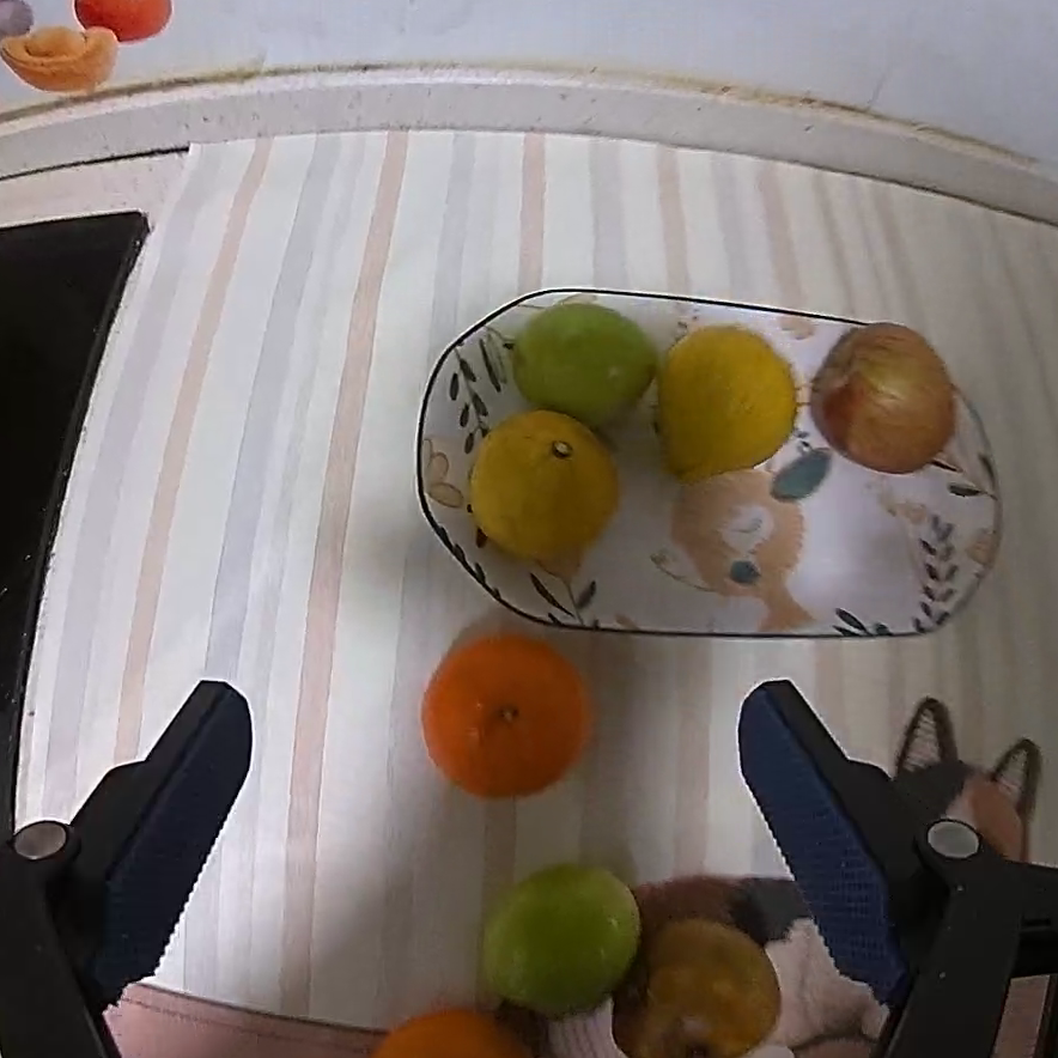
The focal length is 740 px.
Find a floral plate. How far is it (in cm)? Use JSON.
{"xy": [808, 541], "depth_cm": 31.3}
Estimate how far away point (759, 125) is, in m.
0.384
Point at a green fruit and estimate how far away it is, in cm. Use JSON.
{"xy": [561, 935], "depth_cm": 21.9}
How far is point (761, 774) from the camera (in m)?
0.103
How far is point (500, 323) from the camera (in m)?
0.332
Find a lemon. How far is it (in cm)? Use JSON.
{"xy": [728, 395], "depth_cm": 28.4}
